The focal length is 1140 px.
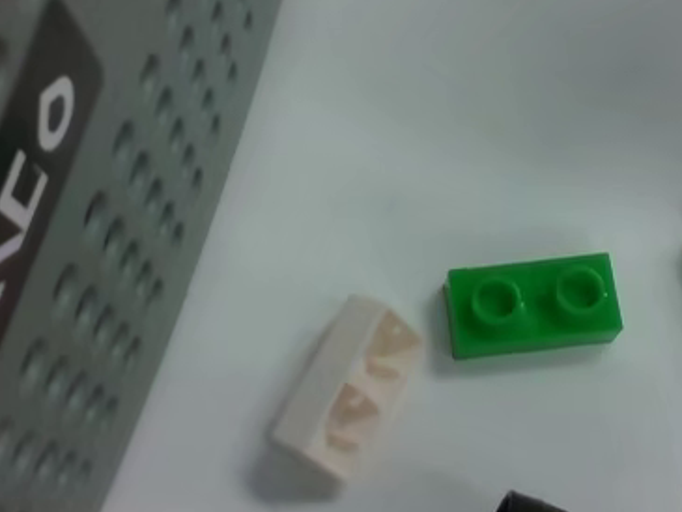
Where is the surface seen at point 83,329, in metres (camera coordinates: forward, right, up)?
(0.156, -0.035, -0.010)

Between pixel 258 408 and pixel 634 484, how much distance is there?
0.073 metres

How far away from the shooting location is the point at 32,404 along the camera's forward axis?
0.480ft

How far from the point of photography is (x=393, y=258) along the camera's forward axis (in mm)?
228

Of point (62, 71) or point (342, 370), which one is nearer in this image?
point (62, 71)

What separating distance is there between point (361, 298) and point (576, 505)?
0.056 meters

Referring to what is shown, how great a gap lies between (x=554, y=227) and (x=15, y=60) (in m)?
0.139

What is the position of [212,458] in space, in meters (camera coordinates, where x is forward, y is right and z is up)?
(0.217, -0.025, -0.039)

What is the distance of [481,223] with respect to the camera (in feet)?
0.755

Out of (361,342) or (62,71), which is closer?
(62,71)

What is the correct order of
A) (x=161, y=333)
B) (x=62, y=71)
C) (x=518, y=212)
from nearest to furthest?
(x=62, y=71) → (x=161, y=333) → (x=518, y=212)

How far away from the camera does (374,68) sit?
0.240 metres

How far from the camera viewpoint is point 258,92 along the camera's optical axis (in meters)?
0.239

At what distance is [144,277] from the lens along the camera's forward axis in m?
0.178

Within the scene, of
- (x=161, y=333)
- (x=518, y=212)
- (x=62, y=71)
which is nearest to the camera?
(x=62, y=71)

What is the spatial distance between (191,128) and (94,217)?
0.038 m

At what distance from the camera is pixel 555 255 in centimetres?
22.8

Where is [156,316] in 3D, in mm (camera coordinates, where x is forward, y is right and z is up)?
(192, -31, -10)

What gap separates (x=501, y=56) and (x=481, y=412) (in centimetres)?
7.5

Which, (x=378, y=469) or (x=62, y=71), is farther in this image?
(x=378, y=469)

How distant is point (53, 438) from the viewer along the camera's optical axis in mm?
159

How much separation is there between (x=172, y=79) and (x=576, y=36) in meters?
0.109

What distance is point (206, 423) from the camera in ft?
0.719
